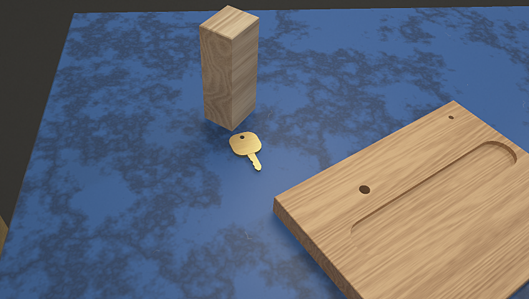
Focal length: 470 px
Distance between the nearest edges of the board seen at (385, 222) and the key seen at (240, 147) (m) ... 0.036 metres
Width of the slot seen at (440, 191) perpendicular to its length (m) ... 0.029 metres
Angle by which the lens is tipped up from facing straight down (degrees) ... 43°
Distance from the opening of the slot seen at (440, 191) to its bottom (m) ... 0.004 metres
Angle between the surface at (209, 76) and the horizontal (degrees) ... 90°
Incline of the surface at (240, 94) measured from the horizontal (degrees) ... 90°
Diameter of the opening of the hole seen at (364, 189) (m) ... 0.008 metres
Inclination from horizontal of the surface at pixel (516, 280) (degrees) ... 0°
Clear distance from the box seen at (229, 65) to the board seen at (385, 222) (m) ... 0.085 metres
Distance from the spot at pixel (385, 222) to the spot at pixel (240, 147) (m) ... 0.128 metres
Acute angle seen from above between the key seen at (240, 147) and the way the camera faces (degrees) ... 26°
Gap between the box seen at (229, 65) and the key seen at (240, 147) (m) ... 0.007 metres
